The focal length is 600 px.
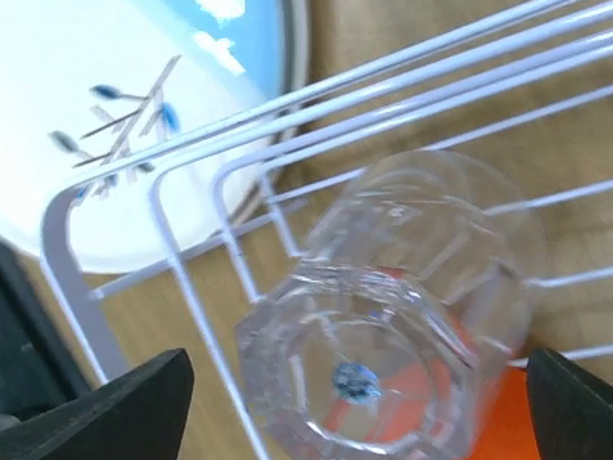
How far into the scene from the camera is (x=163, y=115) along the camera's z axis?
26.7 centimetres

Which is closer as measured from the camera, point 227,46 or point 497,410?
point 497,410

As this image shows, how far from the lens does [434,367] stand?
0.142 m

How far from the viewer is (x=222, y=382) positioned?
0.321m

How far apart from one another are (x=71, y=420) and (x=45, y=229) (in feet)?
0.278

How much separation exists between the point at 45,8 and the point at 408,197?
0.188 m

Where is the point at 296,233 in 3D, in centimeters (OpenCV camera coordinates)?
(-0.4, 0.2, 27.6)

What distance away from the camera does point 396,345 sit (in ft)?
0.471

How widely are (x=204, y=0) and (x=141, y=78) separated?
44 millimetres

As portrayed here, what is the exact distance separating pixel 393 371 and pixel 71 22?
21.2 cm

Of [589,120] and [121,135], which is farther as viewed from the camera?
[121,135]

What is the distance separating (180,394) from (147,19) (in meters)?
0.170

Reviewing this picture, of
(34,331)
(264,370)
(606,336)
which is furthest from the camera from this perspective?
(34,331)

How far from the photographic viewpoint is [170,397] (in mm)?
138

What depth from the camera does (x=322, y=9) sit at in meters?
0.243

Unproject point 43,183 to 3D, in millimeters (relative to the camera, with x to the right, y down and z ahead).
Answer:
(-124, -21, 304)

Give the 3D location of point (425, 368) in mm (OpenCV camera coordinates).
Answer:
(29, 34, 143)

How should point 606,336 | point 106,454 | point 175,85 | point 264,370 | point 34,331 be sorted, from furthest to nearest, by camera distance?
1. point 34,331
2. point 175,85
3. point 606,336
4. point 264,370
5. point 106,454

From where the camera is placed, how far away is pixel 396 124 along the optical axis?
0.794ft

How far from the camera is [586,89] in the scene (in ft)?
0.690

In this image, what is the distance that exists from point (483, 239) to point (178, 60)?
0.491 feet

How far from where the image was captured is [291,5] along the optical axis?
23.3 cm
